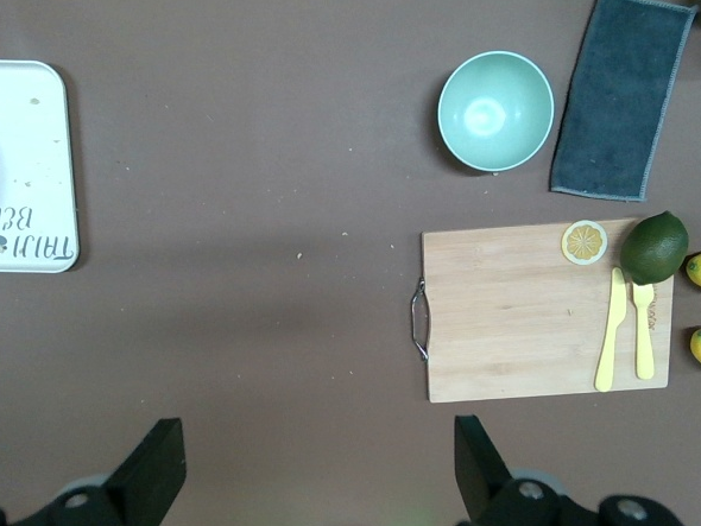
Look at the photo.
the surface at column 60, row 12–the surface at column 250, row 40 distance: 233 mm
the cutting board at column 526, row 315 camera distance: 610 mm
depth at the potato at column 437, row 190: Not in this picture
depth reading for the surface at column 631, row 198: 584 mm
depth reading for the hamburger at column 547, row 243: No hamburger in view
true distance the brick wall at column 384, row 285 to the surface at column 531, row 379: Can't see any brick wall
